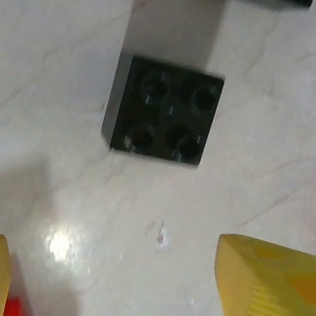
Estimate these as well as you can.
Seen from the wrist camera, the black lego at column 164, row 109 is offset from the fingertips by 17 millimeters to the right.
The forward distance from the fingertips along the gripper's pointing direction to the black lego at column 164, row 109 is 37 millimeters.
